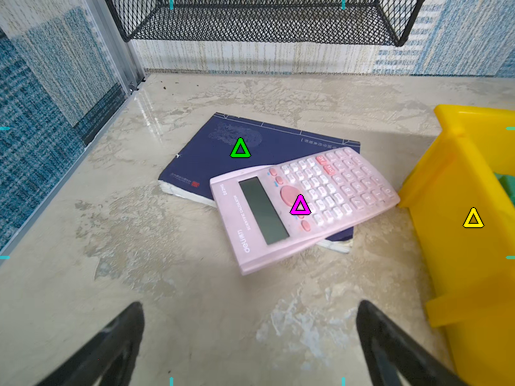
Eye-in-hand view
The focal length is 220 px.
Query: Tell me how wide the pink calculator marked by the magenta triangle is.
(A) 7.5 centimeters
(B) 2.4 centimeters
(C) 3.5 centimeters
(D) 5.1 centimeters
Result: A
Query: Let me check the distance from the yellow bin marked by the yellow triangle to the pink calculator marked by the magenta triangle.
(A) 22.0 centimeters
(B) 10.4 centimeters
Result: B
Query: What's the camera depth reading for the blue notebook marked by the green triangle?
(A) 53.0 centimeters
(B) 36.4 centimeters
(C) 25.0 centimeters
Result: C
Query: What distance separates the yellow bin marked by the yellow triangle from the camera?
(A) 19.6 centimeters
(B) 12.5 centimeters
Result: B
